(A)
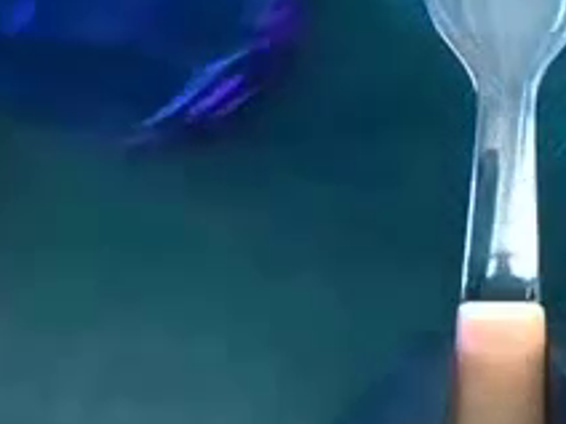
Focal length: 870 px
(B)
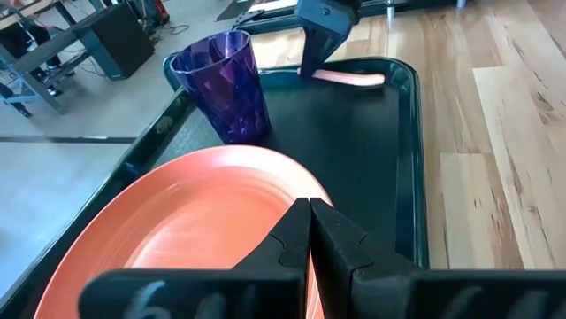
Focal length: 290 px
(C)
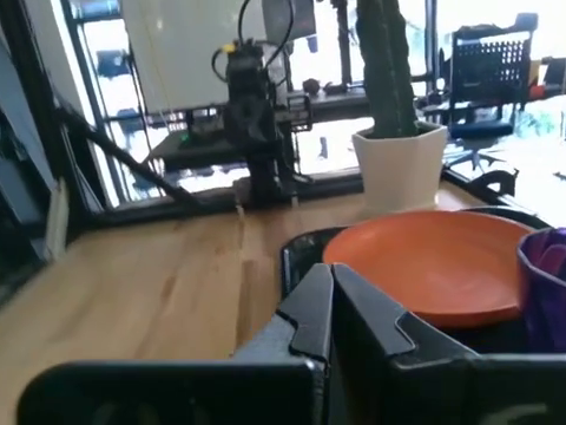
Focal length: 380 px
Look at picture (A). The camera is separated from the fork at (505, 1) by 11 cm.
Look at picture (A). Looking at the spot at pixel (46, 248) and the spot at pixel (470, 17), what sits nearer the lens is the spot at pixel (470, 17).
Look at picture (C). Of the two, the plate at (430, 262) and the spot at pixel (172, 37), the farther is the spot at pixel (172, 37).
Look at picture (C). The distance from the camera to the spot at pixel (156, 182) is 76 cm.
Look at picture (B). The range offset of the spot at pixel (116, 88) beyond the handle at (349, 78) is 255 cm.
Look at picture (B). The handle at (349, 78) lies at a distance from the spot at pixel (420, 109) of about 12 cm.
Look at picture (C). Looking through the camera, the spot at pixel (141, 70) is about 284 cm away.
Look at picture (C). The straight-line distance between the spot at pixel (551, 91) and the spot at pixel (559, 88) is 14 cm.
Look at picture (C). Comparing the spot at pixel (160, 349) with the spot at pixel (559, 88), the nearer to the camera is the spot at pixel (160, 349).
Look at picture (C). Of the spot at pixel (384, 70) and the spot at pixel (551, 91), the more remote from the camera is the spot at pixel (551, 91).
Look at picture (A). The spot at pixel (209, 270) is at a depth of 17 cm.
